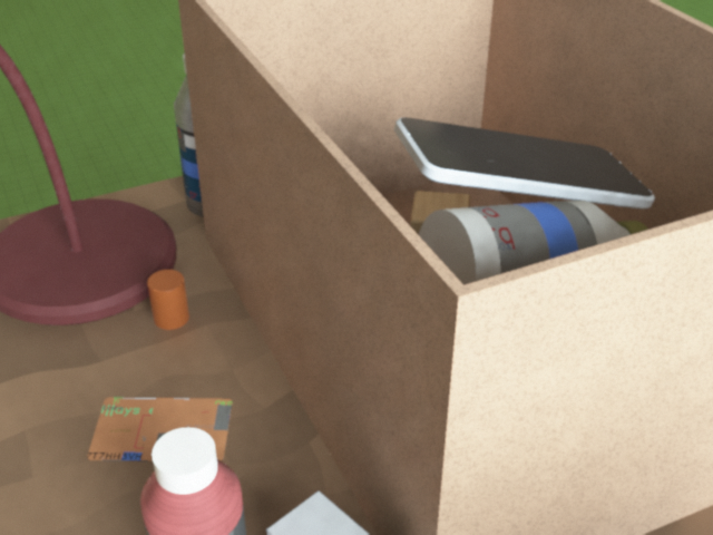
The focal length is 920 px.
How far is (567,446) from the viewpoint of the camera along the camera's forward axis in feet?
1.444

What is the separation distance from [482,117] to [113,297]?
352 millimetres

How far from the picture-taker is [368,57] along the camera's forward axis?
717 millimetres

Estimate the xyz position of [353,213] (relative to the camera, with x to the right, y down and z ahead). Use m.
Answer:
(-0.001, -0.025, 0.426)

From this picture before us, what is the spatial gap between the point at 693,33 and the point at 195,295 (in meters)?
0.387

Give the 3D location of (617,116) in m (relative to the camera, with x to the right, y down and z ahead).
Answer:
(0.179, -0.103, 0.637)

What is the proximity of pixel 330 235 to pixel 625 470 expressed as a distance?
0.635ft

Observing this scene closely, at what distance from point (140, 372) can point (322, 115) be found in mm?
250

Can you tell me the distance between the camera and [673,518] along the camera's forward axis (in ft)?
1.748

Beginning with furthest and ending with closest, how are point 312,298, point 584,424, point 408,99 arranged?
point 408,99 > point 312,298 > point 584,424

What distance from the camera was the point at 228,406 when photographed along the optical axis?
603 mm

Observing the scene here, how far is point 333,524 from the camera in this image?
1.539 ft

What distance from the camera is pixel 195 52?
62.4 cm

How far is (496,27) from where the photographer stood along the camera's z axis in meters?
0.745

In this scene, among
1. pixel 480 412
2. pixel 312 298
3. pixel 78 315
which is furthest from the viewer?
pixel 78 315

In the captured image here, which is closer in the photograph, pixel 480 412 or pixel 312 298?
pixel 480 412

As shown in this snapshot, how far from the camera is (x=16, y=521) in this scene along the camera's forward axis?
52.9cm

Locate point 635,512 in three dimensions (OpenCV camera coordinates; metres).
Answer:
(0.152, 0.133, 0.508)

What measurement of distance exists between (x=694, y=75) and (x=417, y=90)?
0.817 feet

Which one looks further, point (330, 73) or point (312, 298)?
point (330, 73)

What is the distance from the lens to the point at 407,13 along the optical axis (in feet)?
2.332

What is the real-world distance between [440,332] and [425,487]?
0.099m
